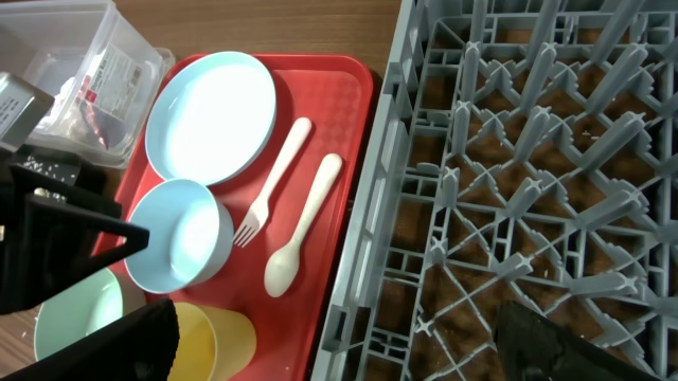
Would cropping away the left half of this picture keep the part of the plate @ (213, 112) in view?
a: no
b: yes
a: no
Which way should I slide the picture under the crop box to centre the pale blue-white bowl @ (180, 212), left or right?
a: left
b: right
b: right
